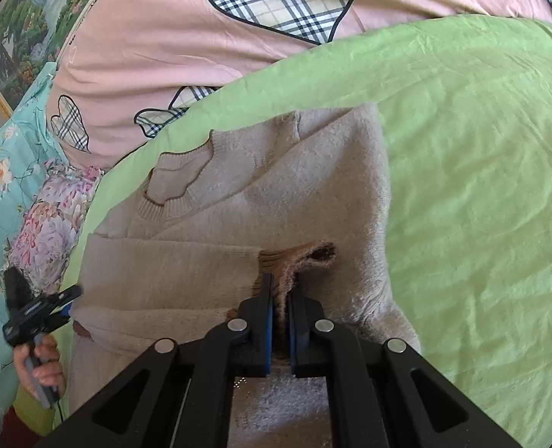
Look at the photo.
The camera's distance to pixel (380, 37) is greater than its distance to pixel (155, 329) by 69mm.
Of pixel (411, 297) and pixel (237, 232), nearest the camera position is pixel (411, 297).
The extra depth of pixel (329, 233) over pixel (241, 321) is 64mm.
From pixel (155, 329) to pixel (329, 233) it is 137mm.
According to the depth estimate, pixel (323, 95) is 227mm from the camera.
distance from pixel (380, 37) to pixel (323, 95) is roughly 130mm
